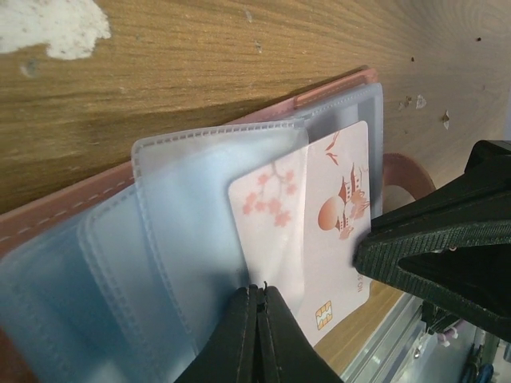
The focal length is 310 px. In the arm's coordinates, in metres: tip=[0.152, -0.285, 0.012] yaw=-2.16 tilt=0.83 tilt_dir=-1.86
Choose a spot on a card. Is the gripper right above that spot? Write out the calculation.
Card: pixel (300, 207)
Where the gripper would land: (239, 297)
Gap right in the picture ≈ 0.018 m
Gap up in the picture ≈ 0.027 m
Picture right, in the arm's axes = (cos(yaw), sin(yaw)) = (cos(-2.16), sin(-2.16)) = (-0.556, -0.831)
Picture up, in the arm's axes = (-sin(yaw), cos(yaw)) = (0.831, -0.556)
Move = gap right × picture right + gap up × picture up = 0.018 × (-0.556, -0.831) + 0.027 × (0.831, -0.556) = (0.012, -0.030) m
Target = tip + move = (0.152, -0.285) + (0.012, -0.030) = (0.164, -0.315) m
Distance to move = √(0.012² + (-0.030)²) = 0.032 m
Lined up (within 0.02 m)? 0.032 ≥ 0.02, so no
